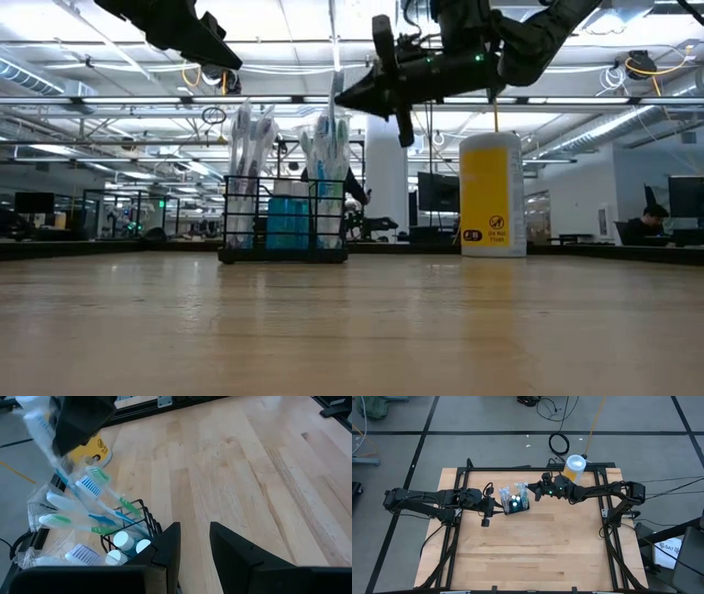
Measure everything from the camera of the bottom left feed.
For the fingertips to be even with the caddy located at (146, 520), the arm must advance 0.145 metres.
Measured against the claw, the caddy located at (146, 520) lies left.
